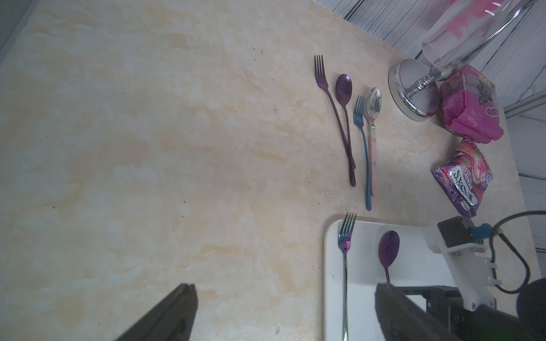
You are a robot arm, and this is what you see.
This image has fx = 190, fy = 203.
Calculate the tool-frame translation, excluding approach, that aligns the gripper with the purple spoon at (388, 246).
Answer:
Right by 182 mm, then down by 148 mm.
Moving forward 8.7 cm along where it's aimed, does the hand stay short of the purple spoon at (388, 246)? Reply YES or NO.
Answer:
YES.
